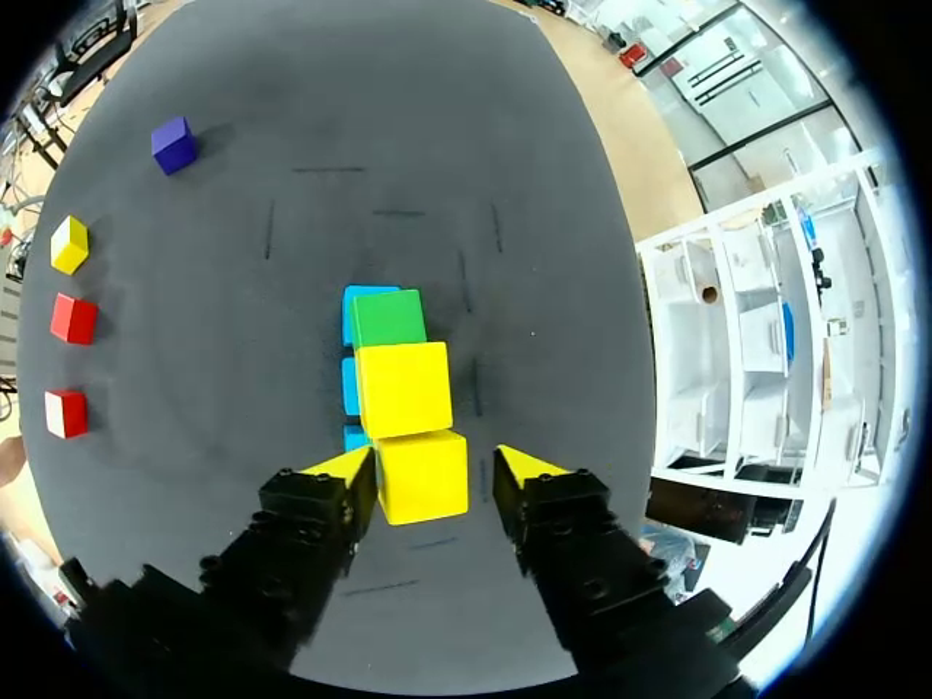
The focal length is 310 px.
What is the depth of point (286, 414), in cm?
16.1
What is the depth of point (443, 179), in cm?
21.2
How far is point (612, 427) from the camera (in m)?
0.24
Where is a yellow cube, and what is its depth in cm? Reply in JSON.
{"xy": [423, 466], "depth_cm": 9.8}
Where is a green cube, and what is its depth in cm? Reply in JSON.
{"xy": [386, 319], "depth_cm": 12.9}
